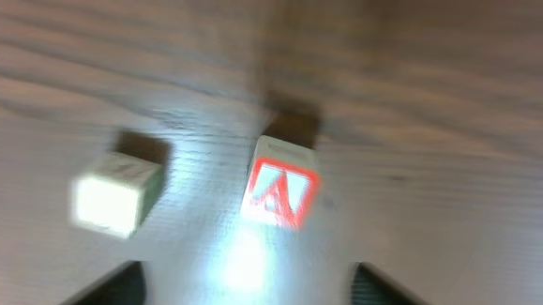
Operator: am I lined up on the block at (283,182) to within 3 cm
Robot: yep
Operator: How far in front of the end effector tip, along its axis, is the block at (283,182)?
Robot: 46 mm
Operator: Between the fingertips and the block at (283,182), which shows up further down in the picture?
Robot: the fingertips
